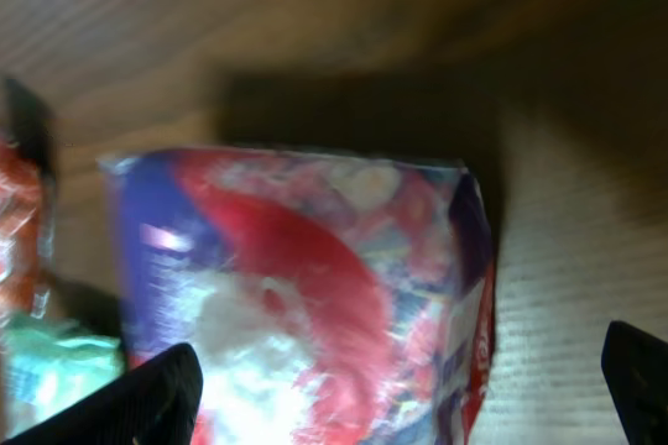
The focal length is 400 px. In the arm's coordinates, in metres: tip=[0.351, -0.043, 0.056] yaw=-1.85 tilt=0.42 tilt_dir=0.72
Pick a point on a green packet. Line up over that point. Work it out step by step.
Green packet: pixel (63, 360)
Spot straight below the gripper: (400, 349)
Offset right in the image ≈ -0.201 m
Offset up in the image ≈ -0.065 m
Image right, in the arm's axes = (cos(yaw), sin(yaw)) = (cos(-1.85), sin(-1.85)) = (-0.276, -0.961)
Image up, in the arm's axes = (-sin(yaw), cos(yaw)) = (0.961, -0.276)
Move = offset right · image right + offset up · image up = -0.201 · (-0.276, -0.961) + (-0.065) · (0.961, -0.276) = (-0.007, 0.211) m
Goal = tip + move = (0.351, -0.043) + (-0.007, 0.211) = (0.344, 0.168) m
Distance to move = √((-0.007)² + 0.211²) = 0.211 m
Lined up before the move (within 0.02 m)? 0.211 ≥ 0.02, so no
